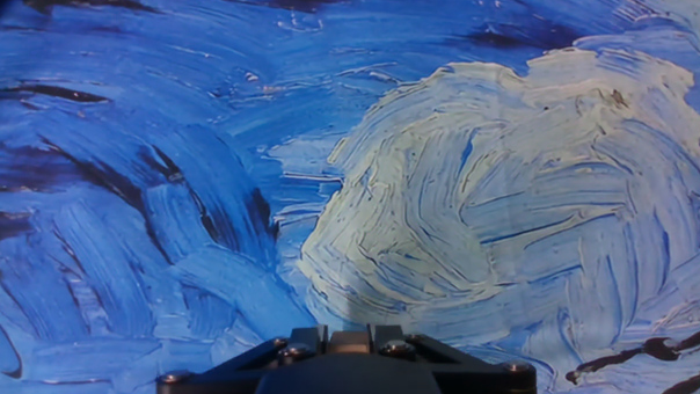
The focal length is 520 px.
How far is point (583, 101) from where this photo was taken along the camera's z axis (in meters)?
0.277

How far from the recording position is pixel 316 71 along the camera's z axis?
0.906 feet

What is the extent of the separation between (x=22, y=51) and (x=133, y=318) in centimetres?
15.1

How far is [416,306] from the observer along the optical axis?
286 millimetres

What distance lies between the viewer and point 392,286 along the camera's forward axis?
0.936ft

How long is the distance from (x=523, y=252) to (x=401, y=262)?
66mm

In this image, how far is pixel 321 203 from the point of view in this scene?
0.282 meters

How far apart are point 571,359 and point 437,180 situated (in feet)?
0.405

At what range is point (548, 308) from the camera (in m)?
0.285

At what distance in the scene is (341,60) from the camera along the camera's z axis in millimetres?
276

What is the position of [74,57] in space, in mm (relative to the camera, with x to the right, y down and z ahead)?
(-143, -73, 275)

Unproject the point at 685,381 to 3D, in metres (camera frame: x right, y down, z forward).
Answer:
(0.185, 0.102, 0.289)

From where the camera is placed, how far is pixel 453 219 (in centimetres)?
28.2

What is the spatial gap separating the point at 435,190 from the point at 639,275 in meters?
0.120

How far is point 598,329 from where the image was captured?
0.286m

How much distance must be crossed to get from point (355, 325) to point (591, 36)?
19.8 centimetres

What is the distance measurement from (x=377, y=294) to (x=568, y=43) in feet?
0.550

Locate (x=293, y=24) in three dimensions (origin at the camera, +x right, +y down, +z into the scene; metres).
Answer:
(-0.029, -0.090, 0.274)
